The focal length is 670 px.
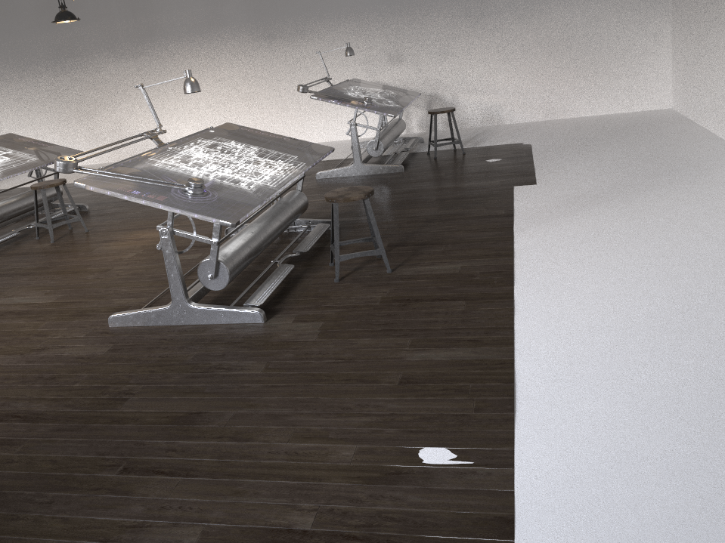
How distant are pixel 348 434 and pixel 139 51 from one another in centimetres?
898

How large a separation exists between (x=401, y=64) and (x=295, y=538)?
8048 mm

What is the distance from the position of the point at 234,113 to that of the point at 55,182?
169 inches

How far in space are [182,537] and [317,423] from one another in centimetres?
70

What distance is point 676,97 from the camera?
331 inches

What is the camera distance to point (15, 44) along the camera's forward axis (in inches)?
406

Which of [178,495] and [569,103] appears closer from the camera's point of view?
[178,495]

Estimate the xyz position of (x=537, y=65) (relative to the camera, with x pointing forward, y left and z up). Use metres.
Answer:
(8.85, -2.34, 2.77)

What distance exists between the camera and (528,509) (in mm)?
2107

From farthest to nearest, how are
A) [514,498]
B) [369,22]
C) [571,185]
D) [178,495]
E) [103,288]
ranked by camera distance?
[369,22], [571,185], [103,288], [178,495], [514,498]

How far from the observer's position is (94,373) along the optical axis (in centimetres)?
339

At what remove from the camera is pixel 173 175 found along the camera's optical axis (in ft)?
12.7

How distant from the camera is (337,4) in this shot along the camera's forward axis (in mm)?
9095

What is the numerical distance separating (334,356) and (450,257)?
4.58ft

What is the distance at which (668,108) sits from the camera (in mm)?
8710

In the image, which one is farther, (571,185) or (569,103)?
(569,103)

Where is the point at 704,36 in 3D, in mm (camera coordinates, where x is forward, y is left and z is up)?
(6966, -3607, 2481)

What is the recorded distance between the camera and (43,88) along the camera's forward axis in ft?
34.5

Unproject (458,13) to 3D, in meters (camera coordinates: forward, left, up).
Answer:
(8.82, -1.29, 3.47)

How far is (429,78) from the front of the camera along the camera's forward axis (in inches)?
362

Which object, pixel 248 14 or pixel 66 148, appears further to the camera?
pixel 248 14

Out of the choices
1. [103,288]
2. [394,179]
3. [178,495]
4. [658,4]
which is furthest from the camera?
[658,4]

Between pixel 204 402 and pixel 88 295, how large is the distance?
1994 mm
